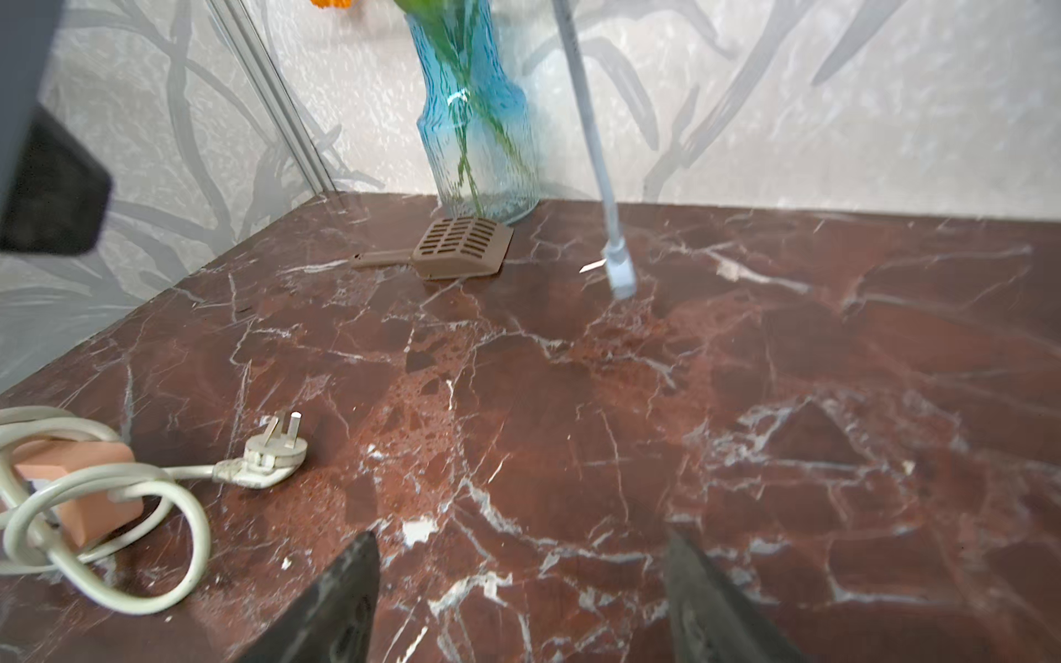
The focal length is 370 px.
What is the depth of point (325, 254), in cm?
48.7
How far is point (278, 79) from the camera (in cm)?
59.7
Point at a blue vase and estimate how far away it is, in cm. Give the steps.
Location: (473, 125)
Opposite edges: (417, 123), (526, 103)
Span in pixels = √((526 - 417)² + (123 - 103)²) = 111 px
Physical span ≈ 11.9 cm
Depth = focal length · physical span / span in pixels = 370 · 11.9 / 111 = 39.7 cm
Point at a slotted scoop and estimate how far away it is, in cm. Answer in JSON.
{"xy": [462, 247], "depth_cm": 37.7}
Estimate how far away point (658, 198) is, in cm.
43.8
